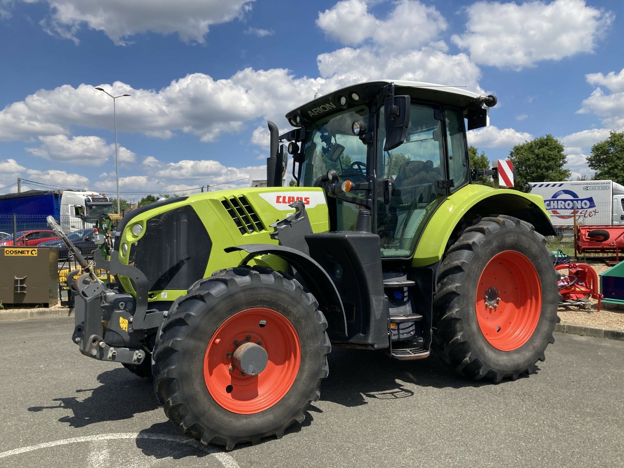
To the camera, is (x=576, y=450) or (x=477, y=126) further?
(x=477, y=126)

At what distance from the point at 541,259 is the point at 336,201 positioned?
228 cm

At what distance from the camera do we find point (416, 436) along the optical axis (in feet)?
11.4

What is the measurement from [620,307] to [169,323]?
706 centimetres

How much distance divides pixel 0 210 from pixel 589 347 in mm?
28644

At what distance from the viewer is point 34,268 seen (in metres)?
9.14

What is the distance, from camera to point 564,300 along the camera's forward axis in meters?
7.39

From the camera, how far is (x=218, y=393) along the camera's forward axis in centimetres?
336

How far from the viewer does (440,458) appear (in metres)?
3.15

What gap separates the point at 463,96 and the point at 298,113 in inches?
67.3

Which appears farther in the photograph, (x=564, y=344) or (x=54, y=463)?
(x=564, y=344)

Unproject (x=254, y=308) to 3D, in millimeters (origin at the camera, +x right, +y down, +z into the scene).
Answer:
(-415, 535, 3432)

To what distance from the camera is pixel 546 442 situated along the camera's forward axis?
334cm

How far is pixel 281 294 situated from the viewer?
3512 mm

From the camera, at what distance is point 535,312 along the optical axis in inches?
198

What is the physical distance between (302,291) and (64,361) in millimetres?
3676

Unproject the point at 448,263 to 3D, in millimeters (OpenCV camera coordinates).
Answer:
(1270, 270, 4453)

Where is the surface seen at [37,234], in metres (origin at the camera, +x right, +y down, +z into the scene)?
(-10.15, 0.02, 17.70)

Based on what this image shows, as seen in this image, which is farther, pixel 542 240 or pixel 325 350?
pixel 542 240

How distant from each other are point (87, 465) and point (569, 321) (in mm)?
6200

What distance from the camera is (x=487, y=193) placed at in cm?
476

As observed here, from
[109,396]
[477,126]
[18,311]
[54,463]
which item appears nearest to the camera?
[54,463]

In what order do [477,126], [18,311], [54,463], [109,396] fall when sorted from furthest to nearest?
[18,311], [477,126], [109,396], [54,463]
